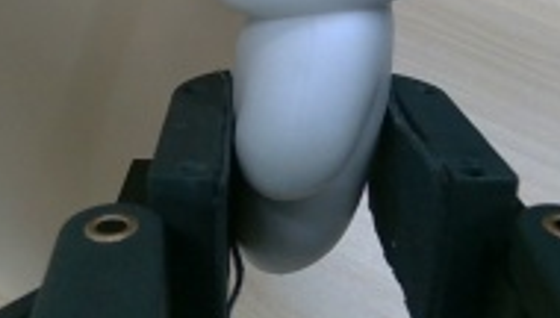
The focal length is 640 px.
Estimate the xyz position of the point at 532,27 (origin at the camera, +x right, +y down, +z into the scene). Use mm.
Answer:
(143, -75, 366)

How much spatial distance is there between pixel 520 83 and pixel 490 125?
3.5 cm

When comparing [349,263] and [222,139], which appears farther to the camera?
[349,263]

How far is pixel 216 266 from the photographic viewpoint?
7.8cm

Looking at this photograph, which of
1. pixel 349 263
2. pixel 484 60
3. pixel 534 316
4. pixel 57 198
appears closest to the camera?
pixel 534 316

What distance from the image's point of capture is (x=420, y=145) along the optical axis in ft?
0.274

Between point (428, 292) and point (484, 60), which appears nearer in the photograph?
point (428, 292)

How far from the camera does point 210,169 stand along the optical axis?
7.7 centimetres

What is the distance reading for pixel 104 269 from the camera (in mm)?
65

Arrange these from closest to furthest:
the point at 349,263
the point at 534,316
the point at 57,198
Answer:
1. the point at 534,316
2. the point at 57,198
3. the point at 349,263

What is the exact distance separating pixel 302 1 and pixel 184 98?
2.6cm

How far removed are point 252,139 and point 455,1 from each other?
1.051 feet

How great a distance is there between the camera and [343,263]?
28.4 cm

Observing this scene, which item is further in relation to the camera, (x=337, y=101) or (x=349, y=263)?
(x=349, y=263)

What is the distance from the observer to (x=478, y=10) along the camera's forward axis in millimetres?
370

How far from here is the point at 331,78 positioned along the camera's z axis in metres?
0.079

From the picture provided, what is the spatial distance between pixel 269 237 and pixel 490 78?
28.2 centimetres

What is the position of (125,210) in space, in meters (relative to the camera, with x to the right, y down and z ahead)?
(-0.018, 0.006, 0.074)

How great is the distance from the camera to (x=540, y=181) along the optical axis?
0.313 metres

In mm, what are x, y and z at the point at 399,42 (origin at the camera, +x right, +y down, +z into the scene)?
(66, -65, 353)

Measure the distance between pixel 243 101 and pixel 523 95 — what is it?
11.34 inches

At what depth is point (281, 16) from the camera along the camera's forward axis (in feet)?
0.257
